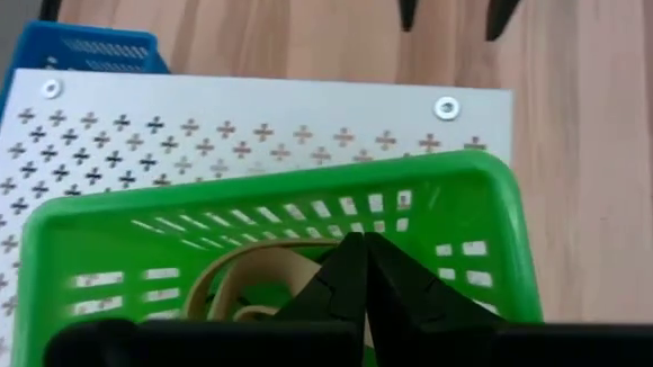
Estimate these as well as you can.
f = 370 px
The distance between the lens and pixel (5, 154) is 16.2 centimetres.
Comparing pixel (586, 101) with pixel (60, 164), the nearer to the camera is pixel (60, 164).
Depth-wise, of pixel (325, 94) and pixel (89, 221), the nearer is pixel (89, 221).
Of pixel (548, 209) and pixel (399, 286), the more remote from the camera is pixel (548, 209).
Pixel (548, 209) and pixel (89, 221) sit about 26.6 centimetres from each other.
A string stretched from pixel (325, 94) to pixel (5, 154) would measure 14.6 centimetres.
